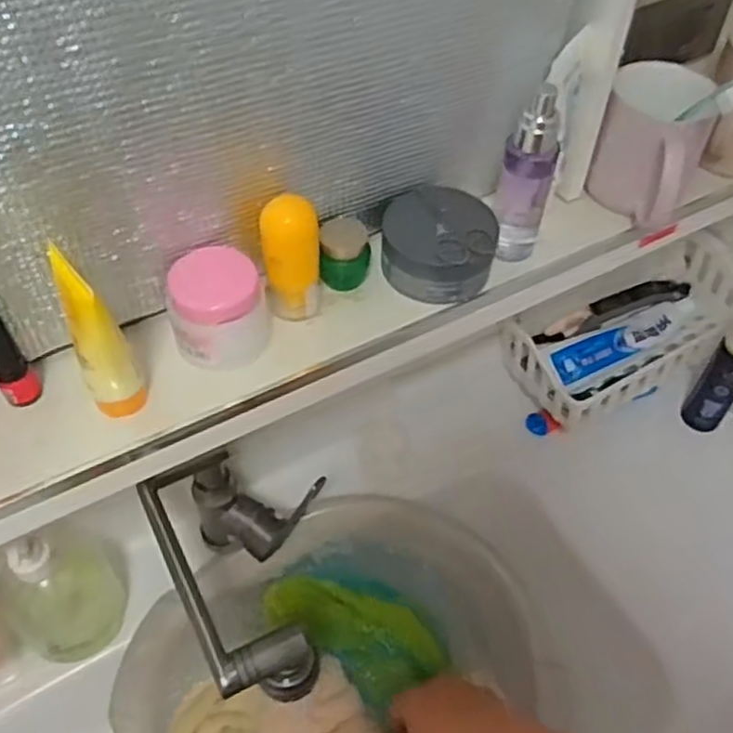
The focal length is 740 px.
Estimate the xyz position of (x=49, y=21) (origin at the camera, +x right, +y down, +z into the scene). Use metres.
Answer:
(-0.145, -0.157, 0.340)

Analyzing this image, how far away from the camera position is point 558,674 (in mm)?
574

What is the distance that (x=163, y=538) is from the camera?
1.823 ft

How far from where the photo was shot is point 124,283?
475mm

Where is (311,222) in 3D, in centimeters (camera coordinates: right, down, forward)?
(-3.5, -9.1, 46.9)

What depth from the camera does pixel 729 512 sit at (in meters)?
0.757

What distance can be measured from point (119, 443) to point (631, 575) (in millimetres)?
492

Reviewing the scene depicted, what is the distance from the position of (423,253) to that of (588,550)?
378 mm

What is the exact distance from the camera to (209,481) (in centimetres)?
63.0

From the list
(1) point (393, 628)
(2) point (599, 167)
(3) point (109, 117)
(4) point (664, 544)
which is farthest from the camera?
(4) point (664, 544)

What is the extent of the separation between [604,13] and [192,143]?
28.8 centimetres

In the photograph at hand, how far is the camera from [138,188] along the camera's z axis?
42.3cm

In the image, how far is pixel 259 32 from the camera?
0.395 metres

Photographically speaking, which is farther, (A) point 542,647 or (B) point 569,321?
(B) point 569,321

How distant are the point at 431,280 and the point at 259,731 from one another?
394mm

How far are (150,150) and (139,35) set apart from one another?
6.4 cm

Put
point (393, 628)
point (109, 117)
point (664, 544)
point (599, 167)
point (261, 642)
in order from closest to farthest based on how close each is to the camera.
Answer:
point (109, 117) < point (261, 642) < point (599, 167) < point (393, 628) < point (664, 544)

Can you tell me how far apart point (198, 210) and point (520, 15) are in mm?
260

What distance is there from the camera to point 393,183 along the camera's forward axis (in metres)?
0.535

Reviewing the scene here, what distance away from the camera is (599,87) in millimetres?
532

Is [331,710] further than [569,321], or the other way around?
[569,321]

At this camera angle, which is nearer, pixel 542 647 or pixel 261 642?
pixel 261 642

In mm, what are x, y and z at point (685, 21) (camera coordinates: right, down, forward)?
(262, -283, 609)
